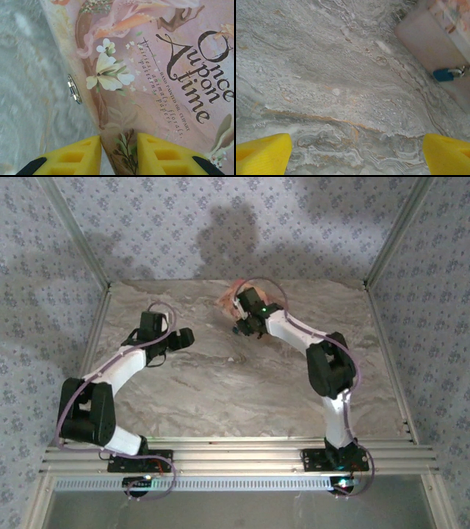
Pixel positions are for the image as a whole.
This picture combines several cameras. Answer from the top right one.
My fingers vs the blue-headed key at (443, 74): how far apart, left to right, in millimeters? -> 150 millimeters to the right
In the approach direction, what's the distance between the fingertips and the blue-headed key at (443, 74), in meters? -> About 0.16 meters
